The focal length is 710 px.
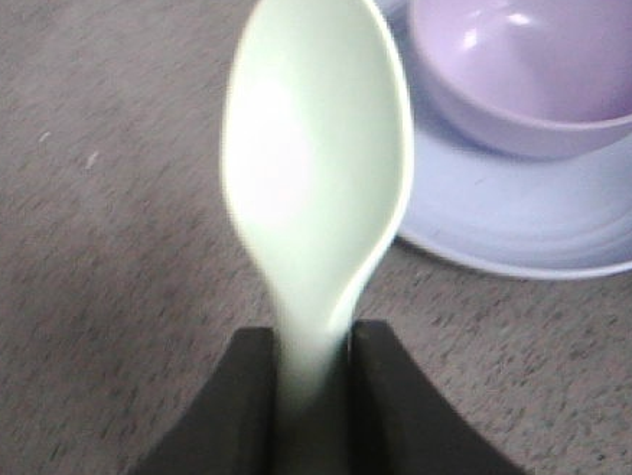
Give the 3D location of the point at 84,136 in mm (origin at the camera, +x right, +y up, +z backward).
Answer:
(-126, 55, -383)

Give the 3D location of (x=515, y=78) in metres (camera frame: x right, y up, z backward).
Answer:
(0.107, 0.085, -0.381)

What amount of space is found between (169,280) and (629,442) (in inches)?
8.21

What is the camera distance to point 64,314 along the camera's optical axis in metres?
0.331

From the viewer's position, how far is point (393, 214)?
0.120m

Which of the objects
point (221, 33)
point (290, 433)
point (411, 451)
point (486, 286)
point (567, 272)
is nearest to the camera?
point (411, 451)

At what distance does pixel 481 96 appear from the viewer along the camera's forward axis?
375 mm

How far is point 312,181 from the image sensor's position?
0.123 metres

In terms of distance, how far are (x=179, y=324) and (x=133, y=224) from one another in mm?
60

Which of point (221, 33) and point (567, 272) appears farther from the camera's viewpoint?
point (221, 33)

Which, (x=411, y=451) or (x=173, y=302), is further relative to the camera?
(x=173, y=302)

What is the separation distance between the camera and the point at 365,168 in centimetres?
12.2

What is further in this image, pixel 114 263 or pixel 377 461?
pixel 114 263

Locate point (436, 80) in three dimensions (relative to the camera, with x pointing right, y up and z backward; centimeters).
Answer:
(5.6, 7.4, -33.3)

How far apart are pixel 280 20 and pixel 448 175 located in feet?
0.771

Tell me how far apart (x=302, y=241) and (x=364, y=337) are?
1.9 centimetres

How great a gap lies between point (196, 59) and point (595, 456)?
28.5 centimetres

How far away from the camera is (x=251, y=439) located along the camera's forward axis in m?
0.085

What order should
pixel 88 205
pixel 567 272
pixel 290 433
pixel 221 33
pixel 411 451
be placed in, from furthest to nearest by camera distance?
pixel 221 33 → pixel 88 205 → pixel 567 272 → pixel 290 433 → pixel 411 451

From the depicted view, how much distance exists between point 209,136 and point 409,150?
0.882 feet

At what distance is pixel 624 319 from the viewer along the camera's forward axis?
0.322 meters

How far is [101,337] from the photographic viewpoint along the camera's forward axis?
324 mm

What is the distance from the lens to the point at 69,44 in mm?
418
